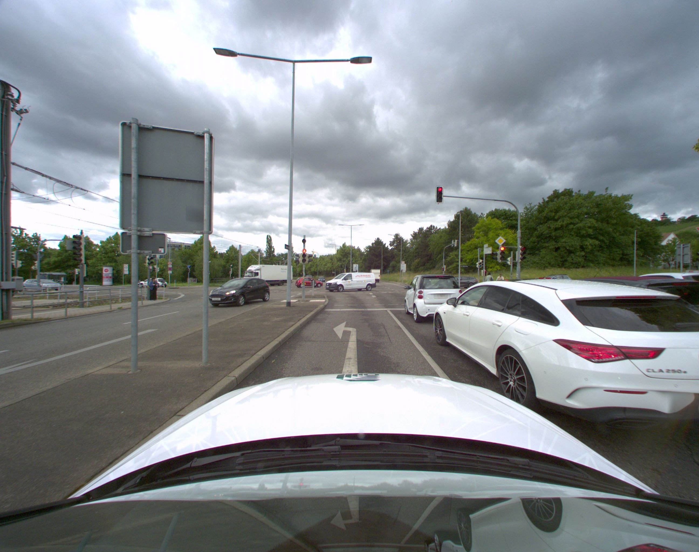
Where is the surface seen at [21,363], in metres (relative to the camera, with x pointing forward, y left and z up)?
(4.69, 5.98, -1.58)

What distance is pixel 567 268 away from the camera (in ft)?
163

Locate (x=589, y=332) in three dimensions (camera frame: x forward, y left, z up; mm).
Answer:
(2286, -2056, -503)

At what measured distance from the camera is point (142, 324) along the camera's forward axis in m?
8.65

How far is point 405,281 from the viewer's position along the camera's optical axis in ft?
187

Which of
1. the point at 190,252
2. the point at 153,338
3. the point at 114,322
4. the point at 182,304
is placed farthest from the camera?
the point at 190,252

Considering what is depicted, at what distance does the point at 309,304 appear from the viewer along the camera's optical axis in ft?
41.3

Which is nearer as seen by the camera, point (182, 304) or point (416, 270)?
point (182, 304)

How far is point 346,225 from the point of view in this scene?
5055 centimetres

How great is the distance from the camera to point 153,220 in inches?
159

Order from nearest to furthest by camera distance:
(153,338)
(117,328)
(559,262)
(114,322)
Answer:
(153,338) < (117,328) < (114,322) < (559,262)

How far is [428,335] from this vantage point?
6671 millimetres

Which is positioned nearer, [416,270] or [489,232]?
[489,232]

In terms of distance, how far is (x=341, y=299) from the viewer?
16.9 metres

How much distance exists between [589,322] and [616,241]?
215ft

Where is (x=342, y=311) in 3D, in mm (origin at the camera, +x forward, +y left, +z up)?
(11036, 490, -1553)

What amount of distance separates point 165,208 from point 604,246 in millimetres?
66075

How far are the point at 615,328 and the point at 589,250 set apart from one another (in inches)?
2389

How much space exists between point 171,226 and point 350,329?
4810mm

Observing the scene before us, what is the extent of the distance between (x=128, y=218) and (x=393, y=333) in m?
5.78

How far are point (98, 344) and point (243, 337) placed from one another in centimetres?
349

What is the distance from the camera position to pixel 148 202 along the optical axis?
13.2 ft

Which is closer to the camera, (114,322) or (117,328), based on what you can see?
(117,328)
